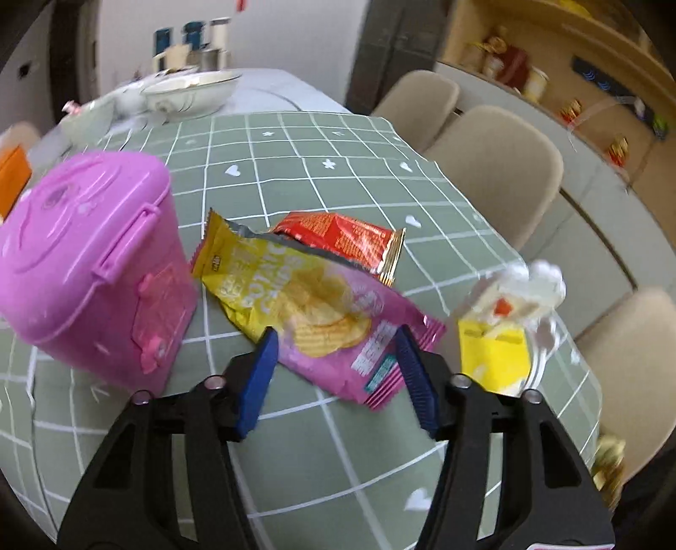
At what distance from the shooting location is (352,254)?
14.9 centimetres

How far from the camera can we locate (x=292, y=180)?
0.747 feet

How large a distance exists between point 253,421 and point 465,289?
171 mm

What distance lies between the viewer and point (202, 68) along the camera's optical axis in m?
0.51

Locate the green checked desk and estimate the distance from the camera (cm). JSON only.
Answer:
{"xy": [338, 178], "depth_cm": 24.4}

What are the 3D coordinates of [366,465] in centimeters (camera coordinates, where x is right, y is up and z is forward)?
(1.4, -9.3, 9.7)

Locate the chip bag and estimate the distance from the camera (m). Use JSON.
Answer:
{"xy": [312, 308], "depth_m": 0.124}

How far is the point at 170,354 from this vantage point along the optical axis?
10.2 centimetres

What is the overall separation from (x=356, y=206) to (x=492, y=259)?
13.7 cm

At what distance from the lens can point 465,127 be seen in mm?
626

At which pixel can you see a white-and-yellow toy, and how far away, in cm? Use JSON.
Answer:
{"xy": [502, 321], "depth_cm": 11.8}

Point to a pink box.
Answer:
[88,270]

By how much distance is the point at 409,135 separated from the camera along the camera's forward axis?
90.4 cm

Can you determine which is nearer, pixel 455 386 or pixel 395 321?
pixel 455 386

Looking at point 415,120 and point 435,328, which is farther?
point 415,120

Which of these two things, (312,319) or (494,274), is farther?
(312,319)

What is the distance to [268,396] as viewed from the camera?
0.367 ft

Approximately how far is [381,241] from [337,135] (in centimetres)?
22.5

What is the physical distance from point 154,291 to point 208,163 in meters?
0.20

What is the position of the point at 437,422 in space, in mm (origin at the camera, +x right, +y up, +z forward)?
(29, -44, 61)

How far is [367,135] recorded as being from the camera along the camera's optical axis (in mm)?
339

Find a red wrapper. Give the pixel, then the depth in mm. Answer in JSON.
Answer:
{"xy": [347, 236], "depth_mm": 159}
